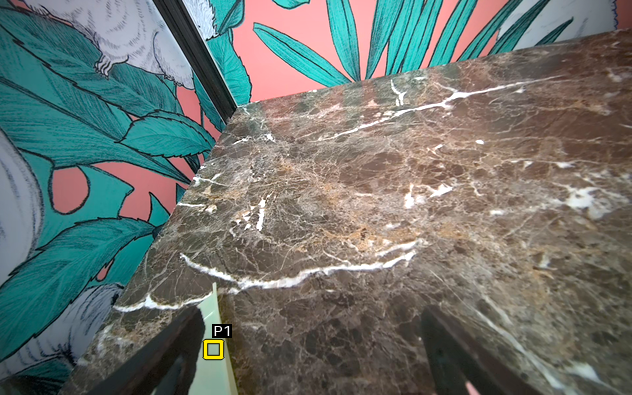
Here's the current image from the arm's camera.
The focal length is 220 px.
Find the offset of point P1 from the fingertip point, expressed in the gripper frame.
Go 7.1 cm left, 8.6 cm down and 3.9 cm forward.
